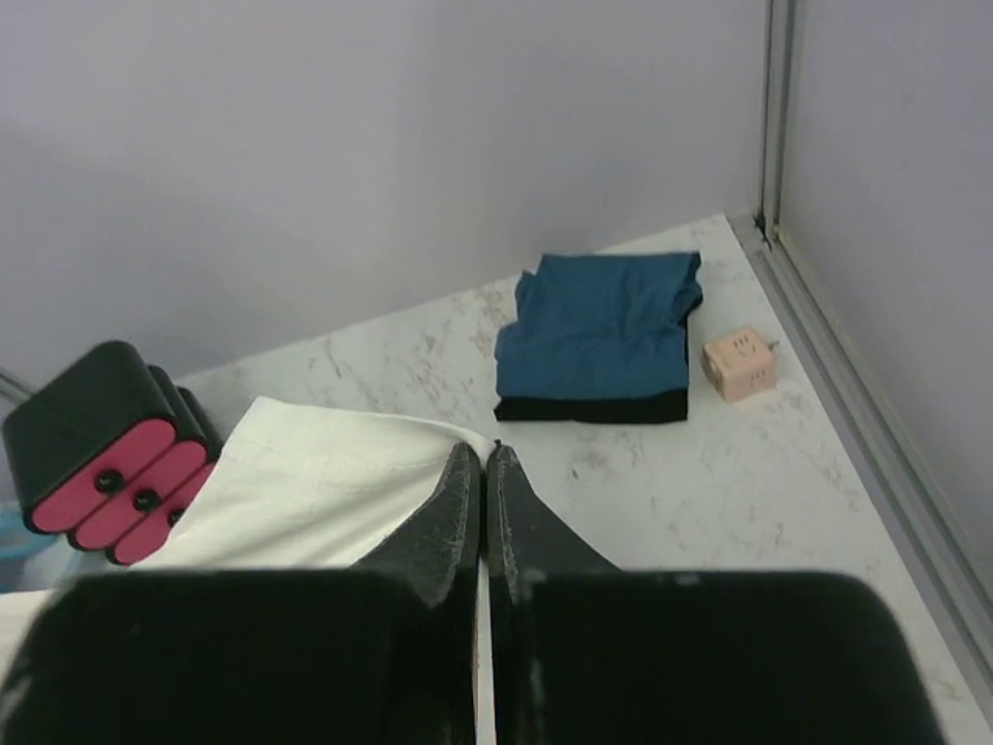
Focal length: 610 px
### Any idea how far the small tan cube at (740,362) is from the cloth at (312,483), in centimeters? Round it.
I'd say 57 cm.

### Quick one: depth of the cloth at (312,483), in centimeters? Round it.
About 17 cm.

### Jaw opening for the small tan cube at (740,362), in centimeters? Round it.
7 cm

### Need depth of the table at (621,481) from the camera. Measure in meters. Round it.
I'd say 0.67 m.

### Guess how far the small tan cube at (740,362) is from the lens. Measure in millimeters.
Depth: 646 mm.

